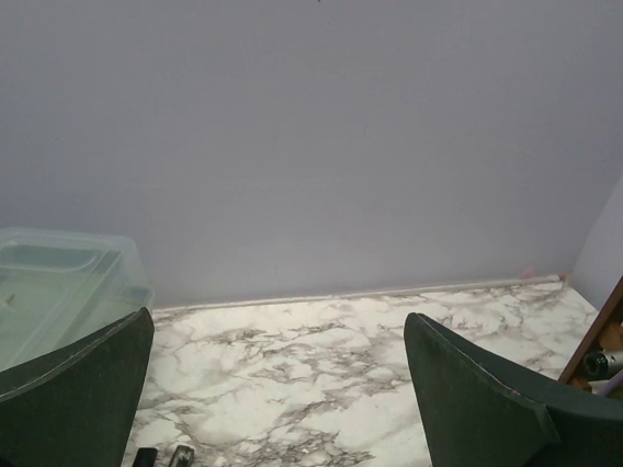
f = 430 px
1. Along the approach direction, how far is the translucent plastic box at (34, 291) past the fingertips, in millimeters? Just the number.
213
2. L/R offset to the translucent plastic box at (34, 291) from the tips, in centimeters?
left 29.5
